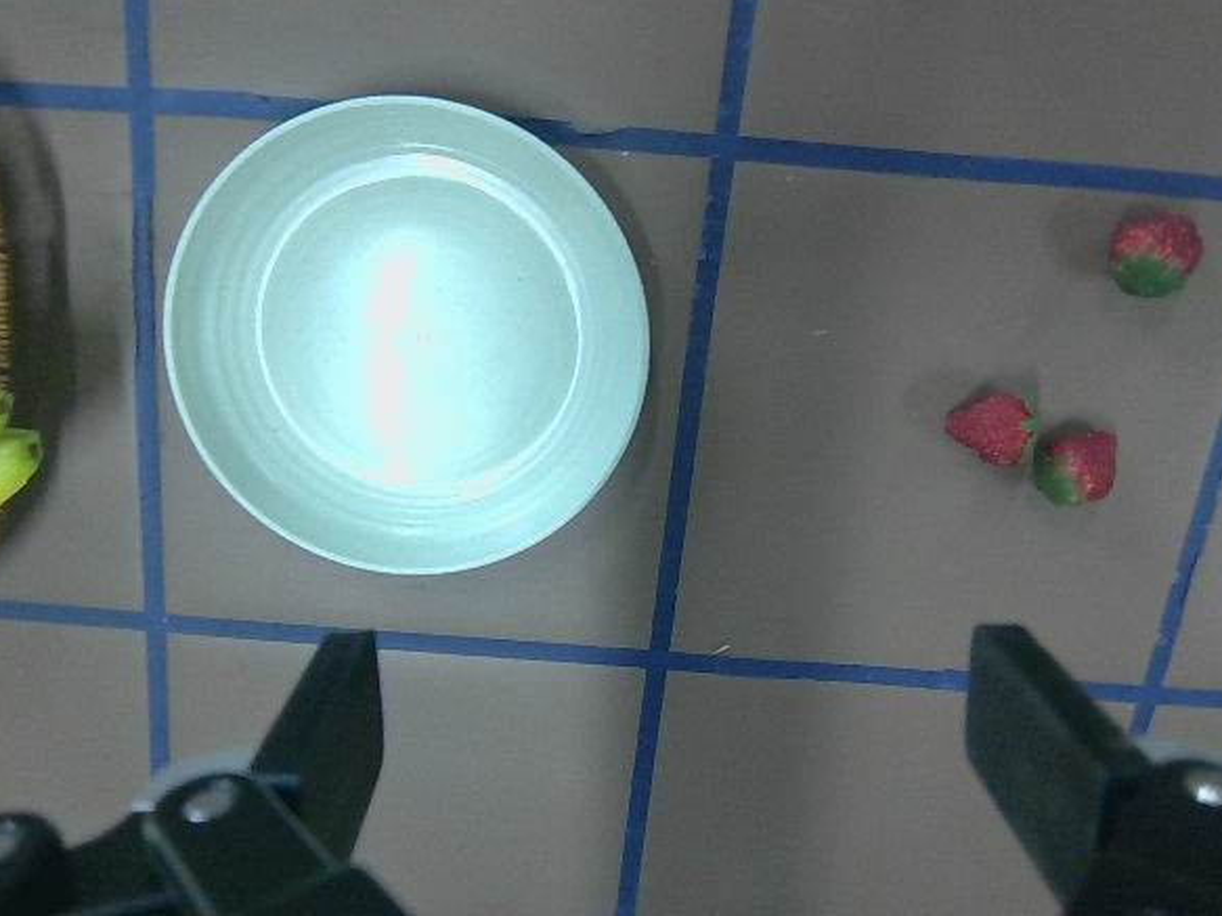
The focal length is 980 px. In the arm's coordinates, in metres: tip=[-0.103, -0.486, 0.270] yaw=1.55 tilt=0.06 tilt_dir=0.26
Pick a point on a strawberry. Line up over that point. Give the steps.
Strawberry: at (1155, 250)
Spot straight below the gripper: (632, 340)
Offset right in the image ≈ 0.205 m
Offset up in the image ≈ 0.035 m
Image right, in the arm's axes = (cos(yaw), sin(yaw)) = (cos(1.55), sin(1.55)) = (0.021, 1.000)
Image up, in the arm's axes = (-sin(yaw), cos(yaw)) = (-1.000, 0.021)
Move = offset right · image right + offset up · image up = 0.205 · (0.021, 1.000) + 0.035 · (-1.000, 0.021) = (-0.031, 0.206) m
Goal = tip + move = (-0.103, -0.486) + (-0.031, 0.206) = (-0.134, -0.280) m
Distance to move = √((-0.031)² + 0.206²) = 0.208 m
Lined up already (within 0.02 m)? 0.208 ≥ 0.02, so no
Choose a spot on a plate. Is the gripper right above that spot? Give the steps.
Plate: at (409, 330)
Spot straight below the gripper: (632, 340)
Offset right in the image ≈ -0.094 m
Offset up in the image ≈ 0.004 m
Image right, in the arm's axes = (cos(yaw), sin(yaw)) = (cos(1.55), sin(1.55)) = (0.021, 1.000)
Image up, in the arm's axes = (-sin(yaw), cos(yaw)) = (-1.000, 0.021)
Move = offset right · image right + offset up · image up = -0.094 · (0.021, 1.000) + 0.004 · (-1.000, 0.021) = (-0.006, -0.094) m
Goal = tip + move = (-0.103, -0.486) + (-0.006, -0.094) = (-0.109, -0.580) m
Distance to move = √((-0.006)² + (-0.094)²) = 0.094 m
Lined up (within 0.02 m)? 0.094 ≥ 0.02, so no
